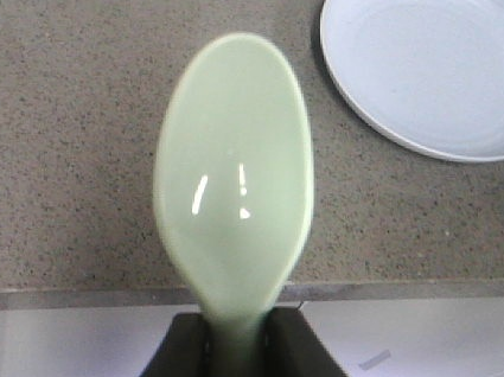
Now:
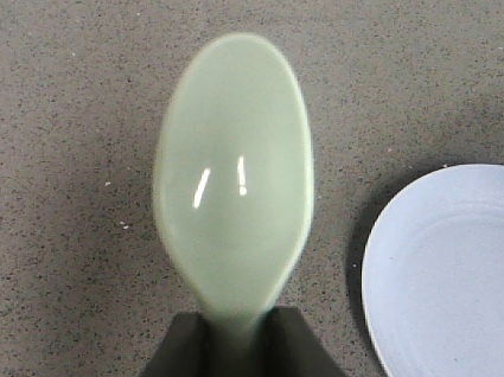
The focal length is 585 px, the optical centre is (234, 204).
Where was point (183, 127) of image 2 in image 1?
moved
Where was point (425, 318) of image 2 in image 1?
[371, 59]
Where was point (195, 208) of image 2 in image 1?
moved
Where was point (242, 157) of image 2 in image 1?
moved
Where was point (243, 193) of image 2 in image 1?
moved
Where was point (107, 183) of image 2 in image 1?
out of view
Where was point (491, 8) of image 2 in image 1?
out of view
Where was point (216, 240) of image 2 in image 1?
moved
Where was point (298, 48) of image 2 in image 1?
out of view
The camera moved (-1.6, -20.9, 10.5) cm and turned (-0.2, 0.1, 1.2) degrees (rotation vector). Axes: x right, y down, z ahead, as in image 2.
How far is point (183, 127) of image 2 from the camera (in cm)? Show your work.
In image 1: it moved, so can't triangulate
Depth by eye ≈ 12.4 cm
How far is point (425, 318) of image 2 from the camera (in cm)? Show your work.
In image 1: (371, 59)
Lens distortion: small
Without the rotation = (371, 59) rotated by (0.2, -0.1, -1.2) degrees = (367, 54)
Disparity in y = 54 - 318 = -264 px
Pixels from centre = 54 - 204 = -150 px
Depth = (focal length * move down - pixels from centre * move ahead) / disparity = (585 * (-20.9) - (-150) * 10.5) / (-264) = (-12226.5 - (-1575)) / (-264) = -10651.5 / (-264) = 40.3 cm
